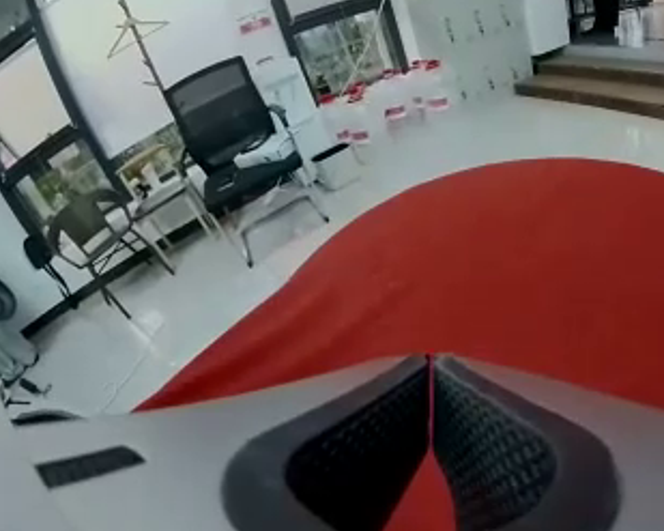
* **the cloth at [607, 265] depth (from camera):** 20 cm
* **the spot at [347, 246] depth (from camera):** 37 cm
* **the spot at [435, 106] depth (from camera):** 207 cm
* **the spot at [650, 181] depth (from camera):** 22 cm
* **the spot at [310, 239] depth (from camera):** 173 cm
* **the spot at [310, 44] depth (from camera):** 232 cm
